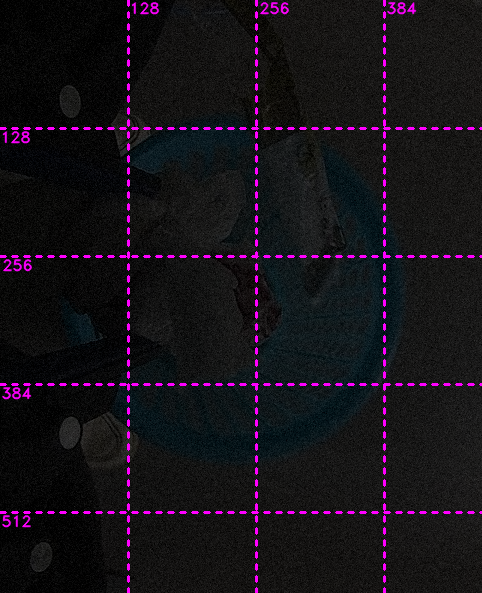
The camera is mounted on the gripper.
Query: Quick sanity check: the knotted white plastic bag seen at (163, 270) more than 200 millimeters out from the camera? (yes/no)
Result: No.
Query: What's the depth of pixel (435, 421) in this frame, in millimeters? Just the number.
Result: 592
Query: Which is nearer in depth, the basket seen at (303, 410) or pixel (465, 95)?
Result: basket seen at (303, 410)
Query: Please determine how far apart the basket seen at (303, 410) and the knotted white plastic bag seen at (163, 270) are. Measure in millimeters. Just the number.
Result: 258
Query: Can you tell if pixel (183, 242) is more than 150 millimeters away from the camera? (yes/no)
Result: No.
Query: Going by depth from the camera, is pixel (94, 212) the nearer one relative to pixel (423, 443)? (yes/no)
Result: Yes.
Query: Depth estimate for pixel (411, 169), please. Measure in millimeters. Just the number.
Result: 635
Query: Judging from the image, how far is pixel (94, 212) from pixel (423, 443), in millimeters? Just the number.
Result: 621
